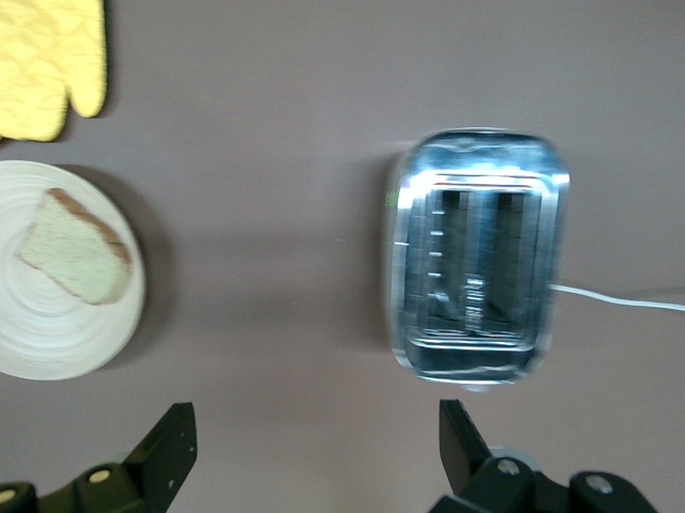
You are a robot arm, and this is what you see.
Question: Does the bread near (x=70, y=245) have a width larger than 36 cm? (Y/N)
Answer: N

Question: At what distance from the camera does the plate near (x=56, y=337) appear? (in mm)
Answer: 592 mm

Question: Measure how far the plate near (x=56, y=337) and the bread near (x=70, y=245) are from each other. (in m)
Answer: 0.146 m

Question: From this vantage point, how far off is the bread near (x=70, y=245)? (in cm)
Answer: 55.2 cm

